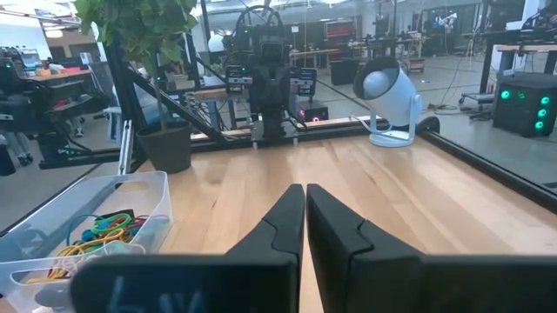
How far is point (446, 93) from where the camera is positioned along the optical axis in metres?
3.731

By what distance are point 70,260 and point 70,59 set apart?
4503 mm

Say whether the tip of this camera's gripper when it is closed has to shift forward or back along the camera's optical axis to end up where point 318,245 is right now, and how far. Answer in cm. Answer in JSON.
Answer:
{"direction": "back", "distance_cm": 1.8}

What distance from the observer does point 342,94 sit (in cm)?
361.5

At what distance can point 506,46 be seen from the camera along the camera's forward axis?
2.739 metres

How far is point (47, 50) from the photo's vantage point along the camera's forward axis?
3.626m

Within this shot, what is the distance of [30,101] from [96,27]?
24.3 centimetres

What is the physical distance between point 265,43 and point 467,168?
0.466 m

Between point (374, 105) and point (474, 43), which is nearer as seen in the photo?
point (374, 105)

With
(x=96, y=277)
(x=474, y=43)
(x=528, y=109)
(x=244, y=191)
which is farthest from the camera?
(x=474, y=43)

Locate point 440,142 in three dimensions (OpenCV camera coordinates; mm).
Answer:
(371, -31, 640)

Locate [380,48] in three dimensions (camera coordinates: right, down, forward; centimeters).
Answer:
(148.9, -156.2, 407.9)

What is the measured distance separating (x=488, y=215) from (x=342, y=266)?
43.9 cm

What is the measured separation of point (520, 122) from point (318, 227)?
139.41 inches

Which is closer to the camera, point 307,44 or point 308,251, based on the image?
point 308,251

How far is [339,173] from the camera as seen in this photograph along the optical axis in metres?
0.575

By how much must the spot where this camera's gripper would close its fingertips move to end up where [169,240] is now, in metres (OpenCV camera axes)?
(-0.170, 0.106, 0.303)

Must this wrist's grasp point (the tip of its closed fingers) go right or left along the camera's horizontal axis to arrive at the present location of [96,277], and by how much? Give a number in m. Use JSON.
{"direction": "left", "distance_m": 0.032}

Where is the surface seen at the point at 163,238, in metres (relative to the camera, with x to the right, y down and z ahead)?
(-0.169, 0.122, 0.413)

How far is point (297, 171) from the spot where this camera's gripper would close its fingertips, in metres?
0.495

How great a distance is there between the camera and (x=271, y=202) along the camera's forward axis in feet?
1.603

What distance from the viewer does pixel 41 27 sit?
139.81 inches

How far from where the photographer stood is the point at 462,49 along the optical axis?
408.0cm

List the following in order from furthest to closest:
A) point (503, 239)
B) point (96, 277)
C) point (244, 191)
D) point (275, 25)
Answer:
1. point (275, 25)
2. point (244, 191)
3. point (503, 239)
4. point (96, 277)

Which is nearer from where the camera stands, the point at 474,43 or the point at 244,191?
the point at 244,191

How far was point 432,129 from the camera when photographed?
2.315 ft

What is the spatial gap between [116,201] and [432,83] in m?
4.311
